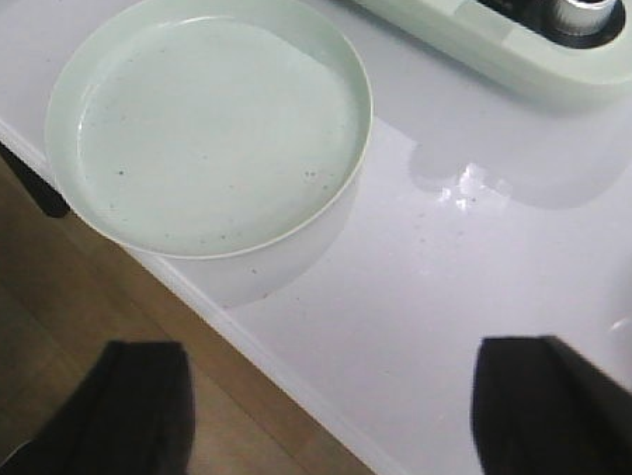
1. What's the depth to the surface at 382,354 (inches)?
The surface at 382,354 sits about 13.9 inches away.
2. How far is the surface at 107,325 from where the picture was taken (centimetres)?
Approximately 119.5 centimetres.
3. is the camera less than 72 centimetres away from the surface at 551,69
Yes
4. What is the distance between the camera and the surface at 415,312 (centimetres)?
The surface at 415,312 sits about 36.1 centimetres away.
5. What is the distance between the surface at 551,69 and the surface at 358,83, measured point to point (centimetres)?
About 10.7 centimetres.
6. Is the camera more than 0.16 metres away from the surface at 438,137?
Yes
